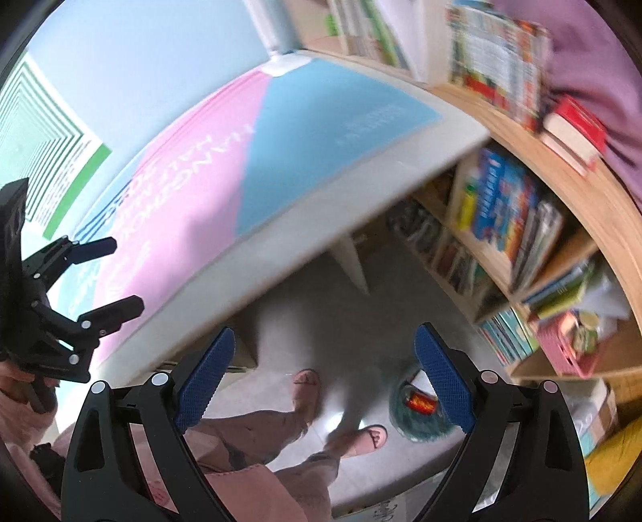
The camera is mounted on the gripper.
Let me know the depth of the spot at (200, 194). Approximately 13.9 in
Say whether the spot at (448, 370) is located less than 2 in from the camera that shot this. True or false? False
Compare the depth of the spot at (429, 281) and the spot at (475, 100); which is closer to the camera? The spot at (475, 100)
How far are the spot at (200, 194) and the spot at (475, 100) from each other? Approximately 20.3 in
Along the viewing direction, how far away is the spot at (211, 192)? Approximately 13.7 in
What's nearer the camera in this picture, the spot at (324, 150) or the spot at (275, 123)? The spot at (324, 150)
